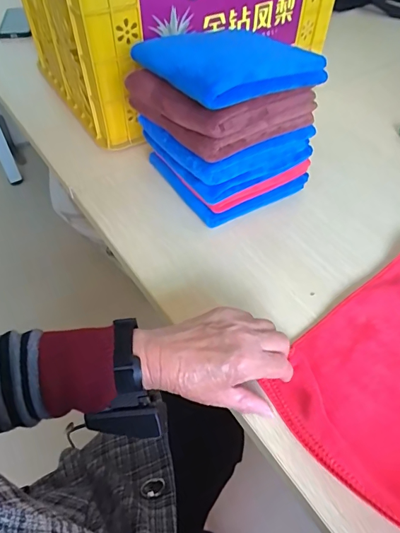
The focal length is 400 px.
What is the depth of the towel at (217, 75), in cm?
47.4
